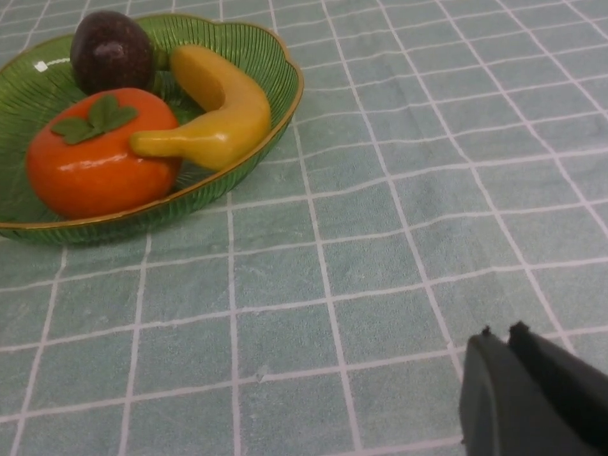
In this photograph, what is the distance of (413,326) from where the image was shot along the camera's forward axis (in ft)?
0.871

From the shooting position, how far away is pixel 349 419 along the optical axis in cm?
23.5

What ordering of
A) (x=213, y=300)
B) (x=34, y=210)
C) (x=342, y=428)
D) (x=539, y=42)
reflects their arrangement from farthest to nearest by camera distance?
(x=539, y=42) → (x=34, y=210) → (x=213, y=300) → (x=342, y=428)

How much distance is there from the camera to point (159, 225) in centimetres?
33.3

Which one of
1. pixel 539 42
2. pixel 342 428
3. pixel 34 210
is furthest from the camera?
pixel 539 42

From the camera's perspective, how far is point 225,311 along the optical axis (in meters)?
0.282

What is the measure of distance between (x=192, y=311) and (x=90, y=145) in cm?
10.1

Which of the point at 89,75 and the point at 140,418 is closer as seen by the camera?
the point at 140,418

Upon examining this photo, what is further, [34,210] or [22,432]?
[34,210]

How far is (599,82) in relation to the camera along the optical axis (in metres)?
0.396

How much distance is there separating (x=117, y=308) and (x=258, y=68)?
0.688ft

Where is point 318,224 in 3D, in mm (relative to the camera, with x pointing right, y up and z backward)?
(8, 2, -322)

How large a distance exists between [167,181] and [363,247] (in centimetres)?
11.3

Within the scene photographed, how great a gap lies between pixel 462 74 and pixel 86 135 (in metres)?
0.267

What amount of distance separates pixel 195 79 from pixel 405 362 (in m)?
0.253

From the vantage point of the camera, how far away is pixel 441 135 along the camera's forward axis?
37.1 centimetres

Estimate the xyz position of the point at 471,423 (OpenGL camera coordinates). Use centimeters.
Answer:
(2.9, -3.4, -10.3)

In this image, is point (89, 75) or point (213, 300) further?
point (89, 75)

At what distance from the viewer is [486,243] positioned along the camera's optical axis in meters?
0.299

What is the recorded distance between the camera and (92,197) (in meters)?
0.298

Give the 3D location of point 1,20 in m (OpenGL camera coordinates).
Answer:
(-0.324, 0.223, -0.613)

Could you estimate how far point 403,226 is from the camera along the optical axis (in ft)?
1.030

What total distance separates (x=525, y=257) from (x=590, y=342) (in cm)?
5.3
